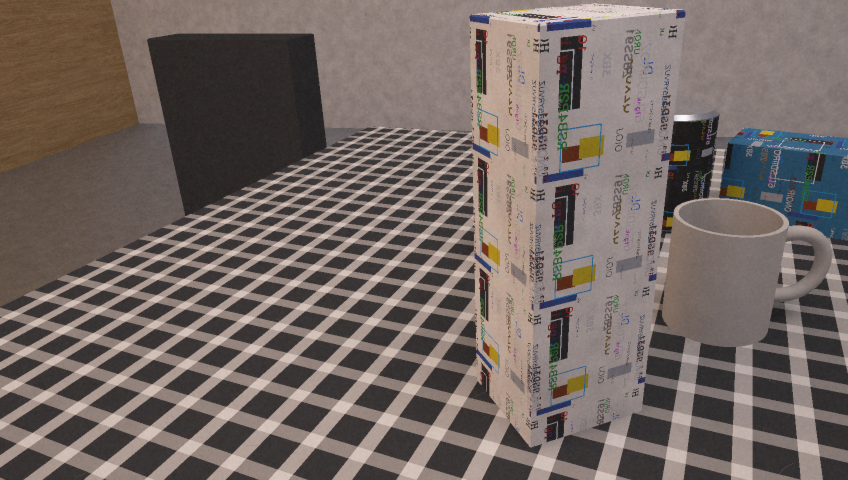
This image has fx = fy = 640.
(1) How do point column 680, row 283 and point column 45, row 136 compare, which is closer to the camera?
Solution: Point column 680, row 283
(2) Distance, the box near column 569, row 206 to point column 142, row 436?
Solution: 27.2 centimetres
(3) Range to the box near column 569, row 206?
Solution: 29.1 centimetres
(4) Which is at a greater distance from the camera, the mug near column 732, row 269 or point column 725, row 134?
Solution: Point column 725, row 134
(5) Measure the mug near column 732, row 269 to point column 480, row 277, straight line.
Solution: 16.4 centimetres
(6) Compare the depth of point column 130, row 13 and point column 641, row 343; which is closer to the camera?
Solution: Point column 641, row 343
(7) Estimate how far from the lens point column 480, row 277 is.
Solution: 36.0 centimetres
